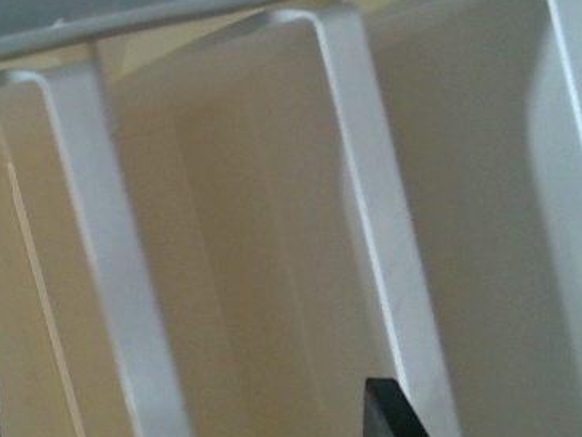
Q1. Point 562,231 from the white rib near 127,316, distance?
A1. approximately 13.7 cm

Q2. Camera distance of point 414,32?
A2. approximately 21.5 cm

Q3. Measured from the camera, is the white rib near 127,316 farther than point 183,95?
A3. no

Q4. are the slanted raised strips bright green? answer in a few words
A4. no, they're whitish grey

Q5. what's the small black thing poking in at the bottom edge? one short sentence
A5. it looks like the tip of a gripper finger.

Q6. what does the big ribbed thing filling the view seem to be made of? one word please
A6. plastic

